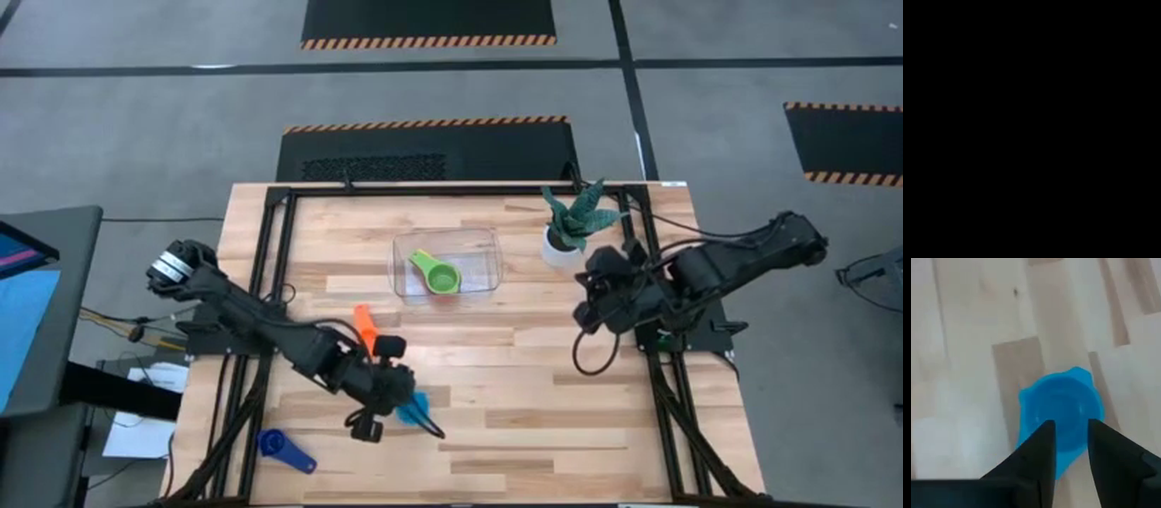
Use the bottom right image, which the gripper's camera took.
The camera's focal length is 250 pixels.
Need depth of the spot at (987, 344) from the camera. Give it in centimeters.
About 24.6 cm from the camera.
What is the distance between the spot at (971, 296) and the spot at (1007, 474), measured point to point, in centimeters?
23.0 cm or so.
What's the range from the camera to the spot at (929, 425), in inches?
9.2 in or so.
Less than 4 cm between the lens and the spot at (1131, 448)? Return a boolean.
False
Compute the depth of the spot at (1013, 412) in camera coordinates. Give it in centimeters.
The spot at (1013, 412) sits about 23.5 cm away.
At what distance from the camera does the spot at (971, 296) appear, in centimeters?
The spot at (971, 296) sits about 25.4 cm away.
